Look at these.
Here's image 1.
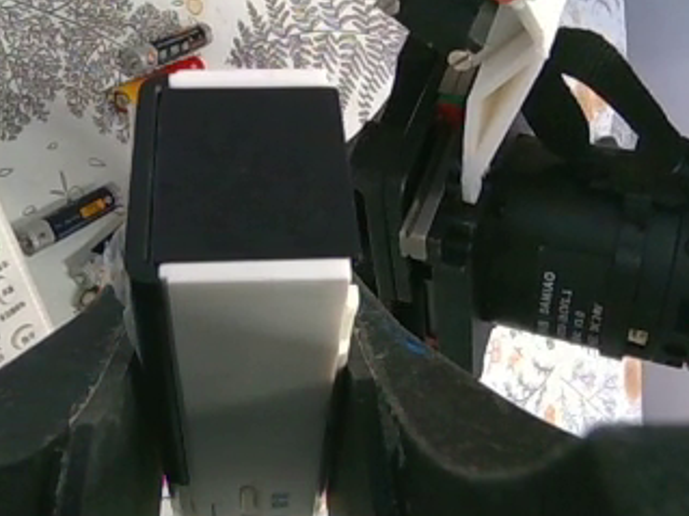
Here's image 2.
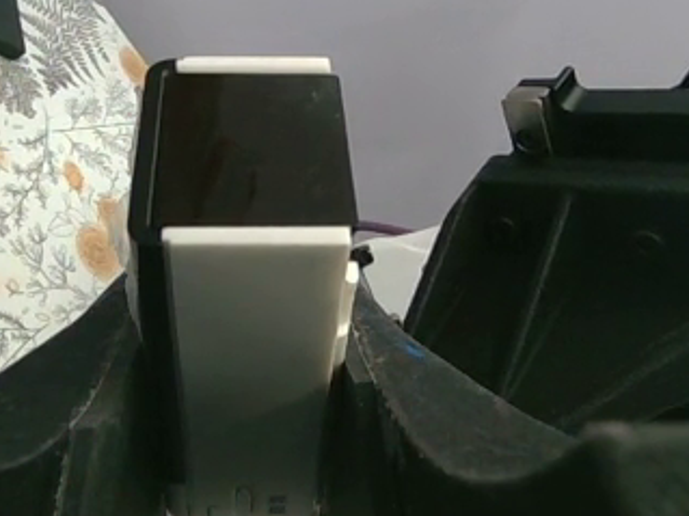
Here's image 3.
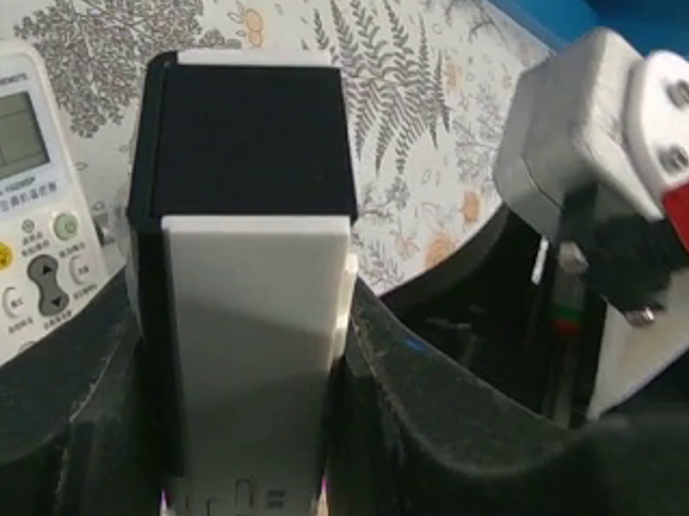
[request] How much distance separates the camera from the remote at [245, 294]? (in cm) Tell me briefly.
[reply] The remote at [245, 294] is at a depth of 8.8 centimeters.
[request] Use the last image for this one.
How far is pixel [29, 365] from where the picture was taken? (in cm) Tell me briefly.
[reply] Pixel [29, 365] appears at a camera distance of 9.2 centimeters.
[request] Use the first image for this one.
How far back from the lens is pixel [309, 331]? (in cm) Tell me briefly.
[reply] Looking through the camera, pixel [309, 331] is about 8.8 centimeters away.
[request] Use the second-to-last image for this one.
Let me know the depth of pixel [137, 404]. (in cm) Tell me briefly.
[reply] By my estimate, pixel [137, 404] is 9.3 centimeters from the camera.
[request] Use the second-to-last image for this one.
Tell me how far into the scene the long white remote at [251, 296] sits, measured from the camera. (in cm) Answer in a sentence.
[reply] The long white remote at [251, 296] sits 8.7 centimeters from the camera.
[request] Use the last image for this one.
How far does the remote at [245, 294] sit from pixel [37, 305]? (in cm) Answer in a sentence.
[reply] The vector from pixel [37, 305] to the remote at [245, 294] has a length of 17.3 centimeters.
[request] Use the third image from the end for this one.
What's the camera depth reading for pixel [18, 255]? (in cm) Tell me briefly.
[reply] Along the camera's viewing axis, pixel [18, 255] is 24.6 centimeters out.
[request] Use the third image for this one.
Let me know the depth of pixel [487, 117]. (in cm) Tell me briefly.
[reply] The depth at pixel [487, 117] is 54.8 centimeters.
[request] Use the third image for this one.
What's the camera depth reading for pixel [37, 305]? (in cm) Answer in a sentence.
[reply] The estimated depth of pixel [37, 305] from the camera is 24.1 centimeters.
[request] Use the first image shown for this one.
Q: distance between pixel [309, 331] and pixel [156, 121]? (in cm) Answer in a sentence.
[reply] Measured point to point, pixel [309, 331] and pixel [156, 121] are 2.8 centimeters apart.
